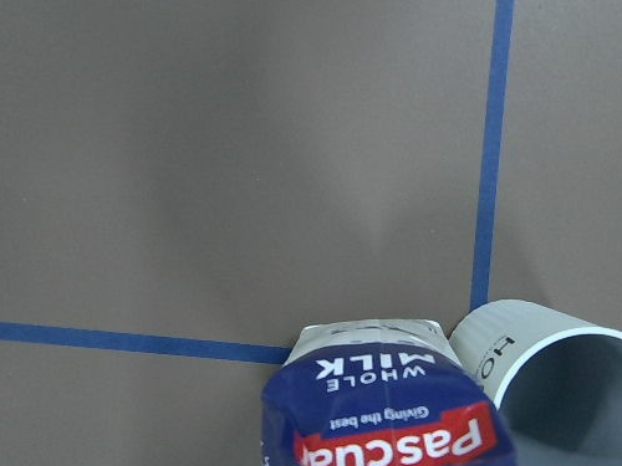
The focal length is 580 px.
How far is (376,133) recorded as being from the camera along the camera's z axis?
0.327 metres

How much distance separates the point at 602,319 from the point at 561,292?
3.0cm

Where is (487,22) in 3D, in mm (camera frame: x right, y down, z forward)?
(100, -120, 324)

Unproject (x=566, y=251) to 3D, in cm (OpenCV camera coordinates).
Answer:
(14.9, 1.1, 33.0)

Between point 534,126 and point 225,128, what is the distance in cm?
17.6

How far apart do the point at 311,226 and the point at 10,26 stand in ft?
0.650

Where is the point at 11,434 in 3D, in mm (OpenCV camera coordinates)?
(-169, 114, 336)

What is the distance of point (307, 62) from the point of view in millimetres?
326

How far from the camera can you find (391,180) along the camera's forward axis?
12.93 inches

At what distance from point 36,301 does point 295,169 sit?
163 mm

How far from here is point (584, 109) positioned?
0.327 meters

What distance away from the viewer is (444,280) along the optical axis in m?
0.331

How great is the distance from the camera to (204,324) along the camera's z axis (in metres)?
0.332

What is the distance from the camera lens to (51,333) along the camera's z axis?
0.332 m

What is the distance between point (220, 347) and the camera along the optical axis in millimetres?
332

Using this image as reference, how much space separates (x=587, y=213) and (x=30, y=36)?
329 mm

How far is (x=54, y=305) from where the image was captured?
33.2 cm

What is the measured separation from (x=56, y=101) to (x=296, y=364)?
0.695ft
